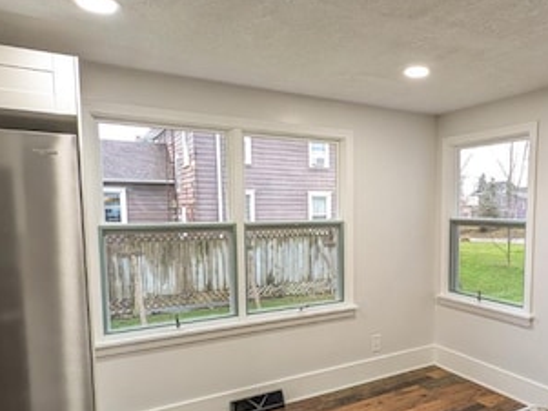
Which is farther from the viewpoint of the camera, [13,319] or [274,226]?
[274,226]

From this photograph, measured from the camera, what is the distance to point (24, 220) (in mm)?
2054

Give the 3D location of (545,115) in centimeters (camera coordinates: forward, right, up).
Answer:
(283, 188, 63)

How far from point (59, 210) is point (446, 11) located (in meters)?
1.82

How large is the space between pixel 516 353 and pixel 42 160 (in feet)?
10.4

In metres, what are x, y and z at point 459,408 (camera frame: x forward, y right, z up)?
(2.96, 1.36, -1.49)

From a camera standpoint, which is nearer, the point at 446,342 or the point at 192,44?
the point at 192,44

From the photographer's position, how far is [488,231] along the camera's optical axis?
3417mm

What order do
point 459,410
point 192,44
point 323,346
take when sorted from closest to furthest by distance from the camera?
point 192,44
point 459,410
point 323,346

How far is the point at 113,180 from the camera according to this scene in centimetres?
304

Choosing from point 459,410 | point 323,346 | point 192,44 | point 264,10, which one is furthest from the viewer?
point 323,346

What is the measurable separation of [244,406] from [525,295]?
2193 millimetres

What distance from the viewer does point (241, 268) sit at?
3.26 meters

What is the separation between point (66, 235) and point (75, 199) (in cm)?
16

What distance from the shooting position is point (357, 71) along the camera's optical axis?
273 cm

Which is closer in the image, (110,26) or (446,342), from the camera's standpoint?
(110,26)

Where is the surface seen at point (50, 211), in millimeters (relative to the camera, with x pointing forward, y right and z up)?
(2085, -883, -41)

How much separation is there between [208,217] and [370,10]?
6.02 ft

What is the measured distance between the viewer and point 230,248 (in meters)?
3.29

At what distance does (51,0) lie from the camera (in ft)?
6.82

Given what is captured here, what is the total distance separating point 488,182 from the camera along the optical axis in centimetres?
342

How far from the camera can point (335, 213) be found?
141 inches

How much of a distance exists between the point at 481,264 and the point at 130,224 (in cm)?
269
